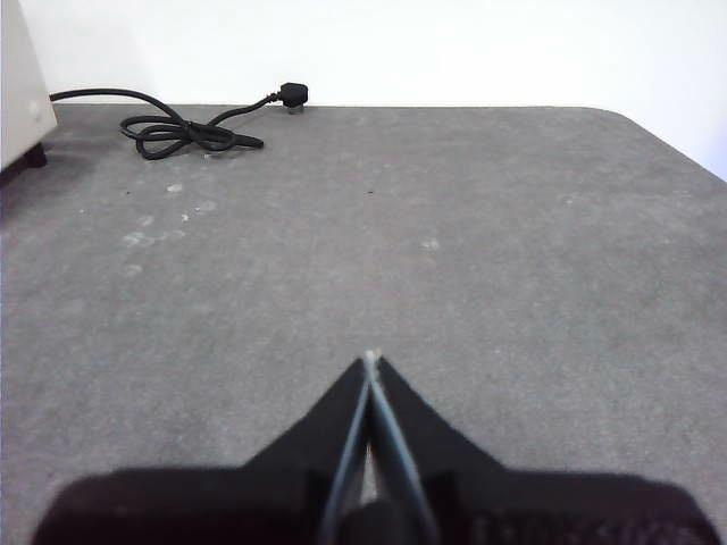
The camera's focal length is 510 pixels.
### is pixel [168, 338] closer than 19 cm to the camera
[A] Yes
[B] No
[B] No

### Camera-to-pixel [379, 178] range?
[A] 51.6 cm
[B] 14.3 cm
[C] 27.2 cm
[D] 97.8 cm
[A] 51.6 cm

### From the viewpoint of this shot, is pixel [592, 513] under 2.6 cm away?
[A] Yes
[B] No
[B] No

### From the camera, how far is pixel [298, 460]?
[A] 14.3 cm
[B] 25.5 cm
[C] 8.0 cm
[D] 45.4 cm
[C] 8.0 cm

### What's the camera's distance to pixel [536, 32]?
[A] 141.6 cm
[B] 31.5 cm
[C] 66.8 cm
[C] 66.8 cm

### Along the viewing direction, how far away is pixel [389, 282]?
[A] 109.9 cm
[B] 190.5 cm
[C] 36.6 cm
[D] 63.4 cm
[C] 36.6 cm

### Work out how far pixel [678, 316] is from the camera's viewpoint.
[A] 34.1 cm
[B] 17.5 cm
[A] 34.1 cm

